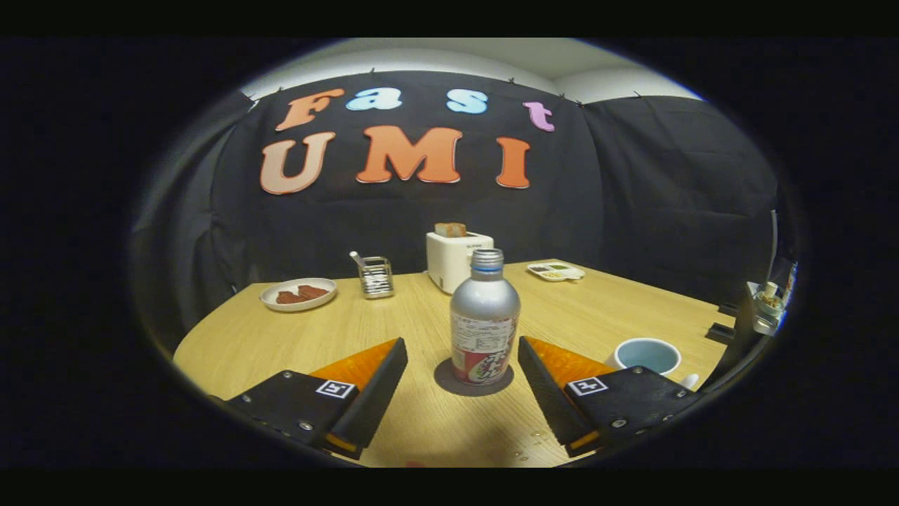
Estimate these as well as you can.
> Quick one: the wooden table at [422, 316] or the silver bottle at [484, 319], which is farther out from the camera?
wooden table
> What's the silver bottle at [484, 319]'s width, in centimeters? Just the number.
6.1
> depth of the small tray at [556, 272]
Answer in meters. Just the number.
0.623
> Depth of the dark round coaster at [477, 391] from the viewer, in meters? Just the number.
0.220
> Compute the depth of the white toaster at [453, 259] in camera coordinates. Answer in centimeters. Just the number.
48.5
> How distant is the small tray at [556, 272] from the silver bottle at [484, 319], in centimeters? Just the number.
51.2
